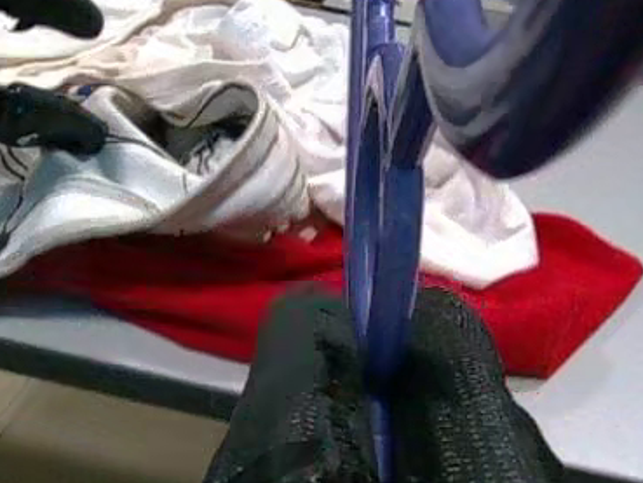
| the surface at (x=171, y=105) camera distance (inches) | 13.2 |
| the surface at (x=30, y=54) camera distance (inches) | 16.0 |
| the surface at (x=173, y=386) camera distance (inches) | 10.2 |
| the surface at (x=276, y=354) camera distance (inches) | 2.8 |
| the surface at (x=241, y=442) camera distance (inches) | 2.4 |
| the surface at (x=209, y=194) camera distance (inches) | 9.6 |
